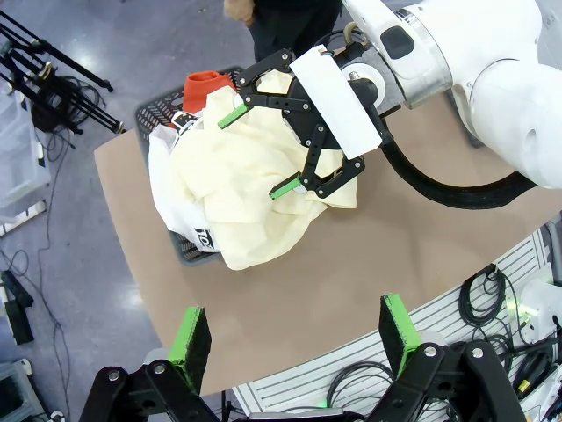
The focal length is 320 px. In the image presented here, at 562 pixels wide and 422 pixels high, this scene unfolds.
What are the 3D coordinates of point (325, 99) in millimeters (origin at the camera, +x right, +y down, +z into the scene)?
(30, -73, 196)

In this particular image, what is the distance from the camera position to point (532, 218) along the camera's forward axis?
638 millimetres

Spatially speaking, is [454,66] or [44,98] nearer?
[454,66]

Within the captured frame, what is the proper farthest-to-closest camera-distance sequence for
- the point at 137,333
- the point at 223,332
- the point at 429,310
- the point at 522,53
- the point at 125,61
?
the point at 125,61 > the point at 137,333 > the point at 429,310 > the point at 223,332 > the point at 522,53

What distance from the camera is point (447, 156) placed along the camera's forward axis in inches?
25.27

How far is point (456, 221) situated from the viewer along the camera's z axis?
2.076ft

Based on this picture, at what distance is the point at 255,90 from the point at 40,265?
1.838 metres

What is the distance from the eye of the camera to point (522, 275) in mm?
767

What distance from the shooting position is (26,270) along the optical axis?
4.766ft

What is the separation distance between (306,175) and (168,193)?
257 mm

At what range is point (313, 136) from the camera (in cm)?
29.2

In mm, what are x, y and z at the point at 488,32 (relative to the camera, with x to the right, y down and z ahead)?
(184, -157, 202)

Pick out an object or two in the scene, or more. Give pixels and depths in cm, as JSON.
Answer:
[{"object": "orange-red garment", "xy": [204, 86], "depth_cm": 50.5}]

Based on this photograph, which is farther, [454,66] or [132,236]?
[132,236]

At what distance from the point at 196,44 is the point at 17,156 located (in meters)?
1.306

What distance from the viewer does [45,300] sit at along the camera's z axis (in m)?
1.443

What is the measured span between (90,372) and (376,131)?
1.926 metres

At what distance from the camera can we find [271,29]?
93.0cm
